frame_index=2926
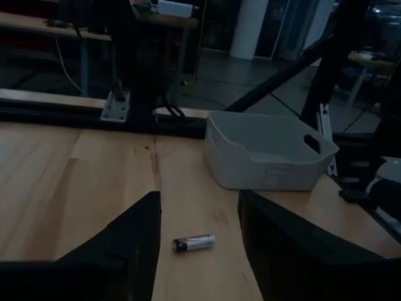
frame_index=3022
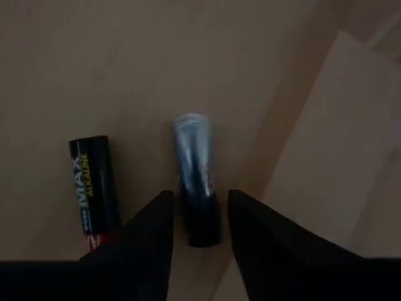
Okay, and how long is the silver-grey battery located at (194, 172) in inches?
about 2.1 in

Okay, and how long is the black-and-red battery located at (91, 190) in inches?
about 1.4 in

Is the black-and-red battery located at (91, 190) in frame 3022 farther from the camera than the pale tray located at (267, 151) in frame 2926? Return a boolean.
false

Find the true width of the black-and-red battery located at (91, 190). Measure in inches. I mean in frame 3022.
about 0.5 in

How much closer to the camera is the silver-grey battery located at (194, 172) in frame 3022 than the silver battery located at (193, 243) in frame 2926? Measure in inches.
8.0 in

